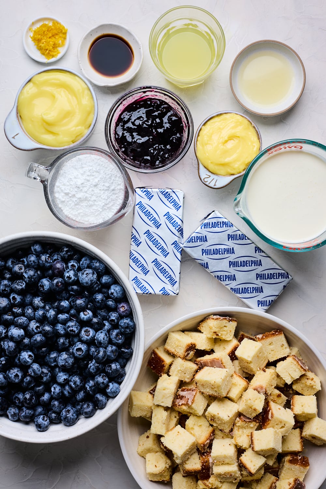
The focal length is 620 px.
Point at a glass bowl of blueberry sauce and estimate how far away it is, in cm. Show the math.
Pixel: (148, 129)
Endpoints: (105, 135), (192, 123)
Span in pixels = √((192 − 105)² + (135 − 123)²) = 88 px
True span ≈ 8.9 cm
Distance = focal length × true span ÷ span in pixels = 620 × 8.9 ÷ 88 = 62.7 cm
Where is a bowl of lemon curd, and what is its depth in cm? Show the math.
Pixel: (51, 111)
Endpoints: (7, 138), (91, 87)
Span in pixels = √((91 − 7)² + (138 − 87)²) = 98 px
True span ≈ 9.9 cm
Distance = focal length × true span ÷ span in pixels = 620 × 9.9 ÷ 98 = 62.6 cm
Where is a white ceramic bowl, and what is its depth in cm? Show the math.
Pixel: (22, 134)
Endpoints: (7, 138), (94, 92)
Span in pixels = √((94 − 7)² + (138 − 92)²) = 98 px
True span ≈ 9.8 cm
Distance = focal length × true span ÷ span in pixels = 620 × 9.8 ÷ 98 = 62.0 cm
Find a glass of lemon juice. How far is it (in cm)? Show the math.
Pixel: (187, 45)
Endpoints: (183, 86), (189, 6)
Span in pixels = √((189 − 183)² + (86 − 6)²) = 80 px
True span ≈ 8.3 cm
Distance = focal length × true span ÷ span in pixels = 620 × 8.3 ÷ 80 = 64.3 cm
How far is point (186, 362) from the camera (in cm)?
59.3
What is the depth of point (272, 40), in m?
0.628
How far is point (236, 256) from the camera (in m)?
0.637
